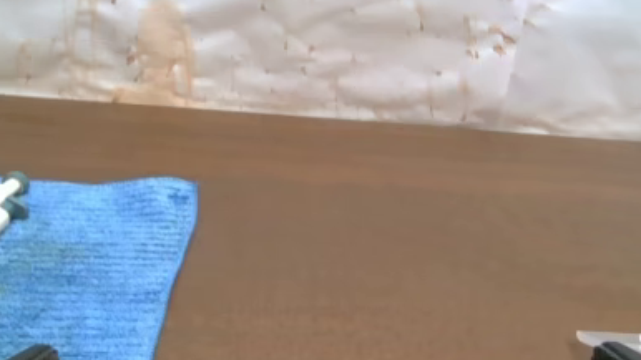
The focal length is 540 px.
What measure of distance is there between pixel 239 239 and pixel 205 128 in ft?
0.66

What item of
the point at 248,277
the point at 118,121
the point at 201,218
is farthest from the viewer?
the point at 118,121

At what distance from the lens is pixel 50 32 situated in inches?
22.85

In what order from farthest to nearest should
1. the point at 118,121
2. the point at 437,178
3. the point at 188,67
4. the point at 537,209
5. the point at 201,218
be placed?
the point at 188,67 → the point at 118,121 → the point at 437,178 → the point at 537,209 → the point at 201,218

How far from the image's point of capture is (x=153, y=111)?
59.9 centimetres

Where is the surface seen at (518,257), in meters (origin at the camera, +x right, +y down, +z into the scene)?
(0.159, 0.063, 0.433)

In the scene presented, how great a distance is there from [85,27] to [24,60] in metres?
0.08

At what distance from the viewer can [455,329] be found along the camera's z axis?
0.36m

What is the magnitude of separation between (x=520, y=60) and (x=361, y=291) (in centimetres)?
38.1

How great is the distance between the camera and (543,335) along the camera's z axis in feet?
1.18

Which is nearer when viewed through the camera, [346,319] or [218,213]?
[346,319]

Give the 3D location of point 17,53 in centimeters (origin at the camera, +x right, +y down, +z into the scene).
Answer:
(-33.6, -14.0, 58.9)

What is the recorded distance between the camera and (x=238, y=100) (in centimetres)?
62.7

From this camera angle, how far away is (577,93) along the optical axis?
2.116 ft

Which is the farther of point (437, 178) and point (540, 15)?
point (540, 15)

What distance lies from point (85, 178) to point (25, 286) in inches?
5.56

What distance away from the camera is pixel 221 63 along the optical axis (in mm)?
606

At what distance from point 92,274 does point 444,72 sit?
43.8 centimetres

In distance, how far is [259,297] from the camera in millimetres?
363

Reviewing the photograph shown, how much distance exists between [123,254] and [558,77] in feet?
1.71

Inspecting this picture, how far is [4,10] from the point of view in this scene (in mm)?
568

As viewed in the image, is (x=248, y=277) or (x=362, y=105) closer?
(x=248, y=277)

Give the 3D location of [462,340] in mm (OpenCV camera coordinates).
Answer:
(92, 104, 349)
